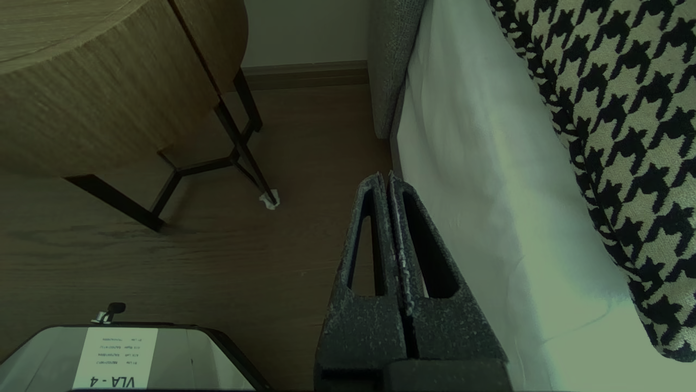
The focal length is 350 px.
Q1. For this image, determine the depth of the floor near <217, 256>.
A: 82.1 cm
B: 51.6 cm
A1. A

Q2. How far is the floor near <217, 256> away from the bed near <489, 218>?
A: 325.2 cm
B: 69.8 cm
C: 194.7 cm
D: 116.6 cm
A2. B

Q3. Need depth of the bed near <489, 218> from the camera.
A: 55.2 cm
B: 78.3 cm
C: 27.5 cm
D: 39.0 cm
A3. C

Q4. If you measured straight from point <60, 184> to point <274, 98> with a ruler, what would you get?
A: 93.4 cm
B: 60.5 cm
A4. B

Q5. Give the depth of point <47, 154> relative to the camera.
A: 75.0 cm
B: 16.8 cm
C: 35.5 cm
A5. C

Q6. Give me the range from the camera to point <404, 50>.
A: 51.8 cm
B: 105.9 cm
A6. A

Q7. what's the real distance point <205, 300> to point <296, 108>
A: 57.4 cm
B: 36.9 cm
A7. A

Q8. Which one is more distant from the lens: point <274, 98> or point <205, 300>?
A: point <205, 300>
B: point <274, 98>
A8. B

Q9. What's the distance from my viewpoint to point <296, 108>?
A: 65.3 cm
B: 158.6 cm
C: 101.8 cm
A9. C

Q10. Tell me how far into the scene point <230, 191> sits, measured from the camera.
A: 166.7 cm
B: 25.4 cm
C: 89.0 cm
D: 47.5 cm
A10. C

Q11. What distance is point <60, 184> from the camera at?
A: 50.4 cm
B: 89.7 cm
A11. B

